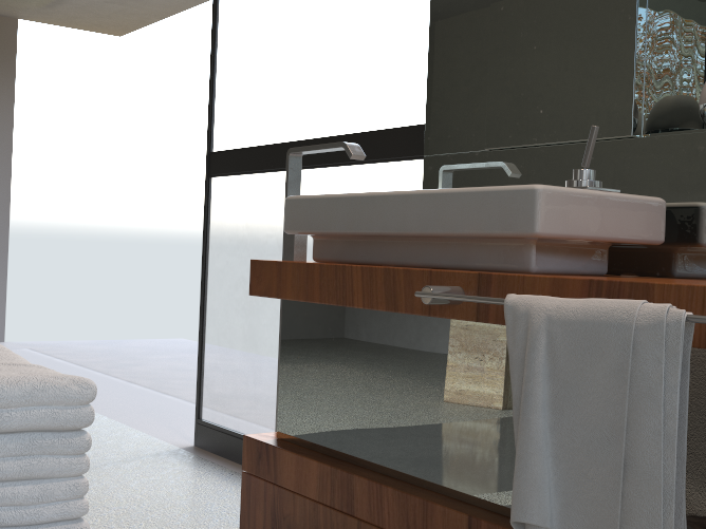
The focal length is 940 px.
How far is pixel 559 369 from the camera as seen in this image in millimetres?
1312

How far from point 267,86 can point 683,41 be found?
3984mm

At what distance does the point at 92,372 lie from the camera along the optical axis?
17.2 ft

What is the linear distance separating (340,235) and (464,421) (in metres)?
0.55

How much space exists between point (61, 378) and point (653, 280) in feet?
3.54

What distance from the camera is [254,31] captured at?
581cm

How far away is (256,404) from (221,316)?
8.56 feet

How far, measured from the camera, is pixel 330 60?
17.4 ft

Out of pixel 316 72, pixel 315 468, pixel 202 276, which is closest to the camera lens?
pixel 315 468

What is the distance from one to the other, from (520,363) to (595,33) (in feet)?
2.88

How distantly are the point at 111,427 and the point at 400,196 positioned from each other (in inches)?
90.1

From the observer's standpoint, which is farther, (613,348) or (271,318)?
(271,318)

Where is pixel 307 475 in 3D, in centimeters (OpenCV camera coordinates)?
(-10, 43, 193)

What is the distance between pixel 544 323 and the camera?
1334mm

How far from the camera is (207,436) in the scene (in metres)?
3.35

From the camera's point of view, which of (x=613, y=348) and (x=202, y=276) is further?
(x=202, y=276)

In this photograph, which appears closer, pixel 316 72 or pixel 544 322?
pixel 544 322

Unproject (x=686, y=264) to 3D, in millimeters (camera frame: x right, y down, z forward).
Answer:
(620, 0, 1791)

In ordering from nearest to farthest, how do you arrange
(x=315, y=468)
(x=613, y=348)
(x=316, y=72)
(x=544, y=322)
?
(x=613, y=348) < (x=544, y=322) < (x=315, y=468) < (x=316, y=72)

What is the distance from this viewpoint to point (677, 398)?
1.18 meters

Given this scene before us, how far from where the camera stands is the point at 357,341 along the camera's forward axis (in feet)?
6.20

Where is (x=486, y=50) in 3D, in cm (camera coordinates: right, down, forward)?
(31, -50, 221)

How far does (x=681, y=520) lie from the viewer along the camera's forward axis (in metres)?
1.19
